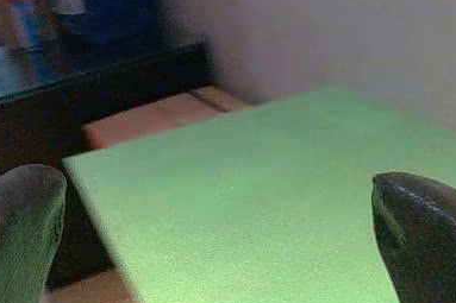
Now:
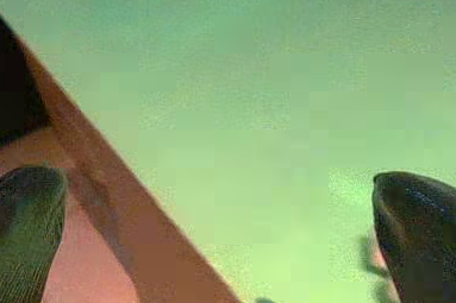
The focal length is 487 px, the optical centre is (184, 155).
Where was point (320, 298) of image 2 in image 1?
out of view
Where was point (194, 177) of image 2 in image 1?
[179, 301]
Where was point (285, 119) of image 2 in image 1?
[253, 267]
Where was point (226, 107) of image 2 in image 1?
[214, 255]
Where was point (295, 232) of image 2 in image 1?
out of view
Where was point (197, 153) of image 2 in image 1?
[185, 285]
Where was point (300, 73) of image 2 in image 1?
[274, 235]
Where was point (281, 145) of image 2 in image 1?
[245, 285]
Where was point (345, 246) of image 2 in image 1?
out of view
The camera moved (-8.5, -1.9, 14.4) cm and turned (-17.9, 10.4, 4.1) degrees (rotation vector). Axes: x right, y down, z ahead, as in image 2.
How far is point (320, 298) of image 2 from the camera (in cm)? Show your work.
Match in image 1: out of view, so can't triangulate
Depth: about 23.4 cm
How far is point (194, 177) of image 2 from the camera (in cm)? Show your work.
Match in image 1: (179, 301)
Lens distortion: small
Without the rotation = (179, 301) rotated by (17.9, -10.4, -4.1) degrees = (96, 149)
Shift in x = 96 - 194 = -98 px
Pixels from centre = 96 - 184 = -88 px
Depth = (focal length * move right - pixels from centre * move ahead) / shift = (487 * (-8.5) - (-88) * 14.4) / (-98) = (-4139.5 - (-1267.2)) / (-98) = -2872.3 / (-98) = 29.3 cm
